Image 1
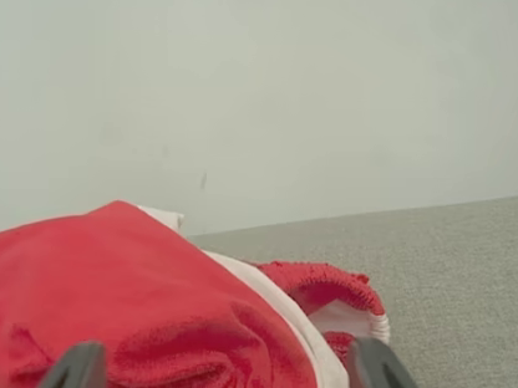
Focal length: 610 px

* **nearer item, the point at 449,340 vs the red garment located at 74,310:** The red garment located at 74,310.
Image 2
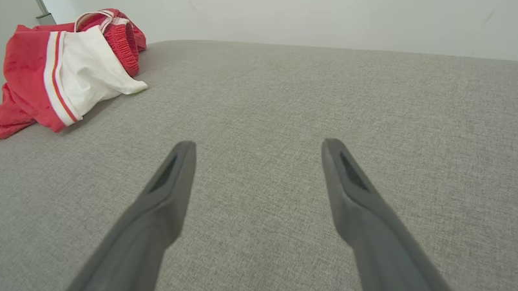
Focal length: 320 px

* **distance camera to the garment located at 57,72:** 0.38 meters.
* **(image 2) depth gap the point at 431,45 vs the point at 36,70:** 0.12 meters.
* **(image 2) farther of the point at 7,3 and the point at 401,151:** The point at 7,3.
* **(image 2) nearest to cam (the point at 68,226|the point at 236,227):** The point at 236,227.
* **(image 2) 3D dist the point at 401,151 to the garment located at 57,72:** 0.39 meters.
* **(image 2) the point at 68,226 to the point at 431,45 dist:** 0.55 meters.
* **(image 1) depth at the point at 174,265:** 0.21 meters.
